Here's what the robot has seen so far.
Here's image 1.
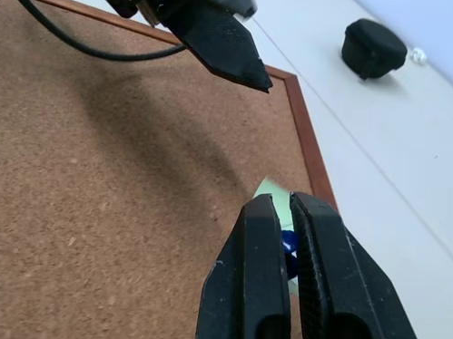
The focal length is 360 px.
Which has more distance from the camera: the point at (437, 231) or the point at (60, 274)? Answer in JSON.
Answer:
{"answer": "point at (437, 231)"}
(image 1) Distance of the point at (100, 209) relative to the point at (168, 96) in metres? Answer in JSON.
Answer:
{"answer_m": 0.121}
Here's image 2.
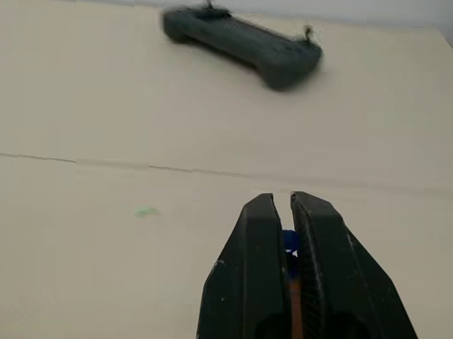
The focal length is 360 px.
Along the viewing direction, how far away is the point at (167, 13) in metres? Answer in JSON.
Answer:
{"answer_m": 0.444}
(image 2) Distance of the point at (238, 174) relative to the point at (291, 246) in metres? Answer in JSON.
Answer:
{"answer_m": 0.207}
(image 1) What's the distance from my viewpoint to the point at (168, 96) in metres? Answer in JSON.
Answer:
{"answer_m": 0.281}
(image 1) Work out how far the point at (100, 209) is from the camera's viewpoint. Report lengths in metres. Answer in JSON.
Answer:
{"answer_m": 0.191}
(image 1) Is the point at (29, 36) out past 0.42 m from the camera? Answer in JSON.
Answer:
{"answer": false}
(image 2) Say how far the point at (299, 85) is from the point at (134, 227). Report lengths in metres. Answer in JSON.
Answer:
{"answer_m": 0.262}
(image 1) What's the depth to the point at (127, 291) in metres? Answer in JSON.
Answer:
{"answer_m": 0.166}
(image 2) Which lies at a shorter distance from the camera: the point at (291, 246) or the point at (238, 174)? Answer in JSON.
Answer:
{"answer": "point at (291, 246)"}
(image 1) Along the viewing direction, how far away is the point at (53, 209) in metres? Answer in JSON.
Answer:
{"answer_m": 0.182}
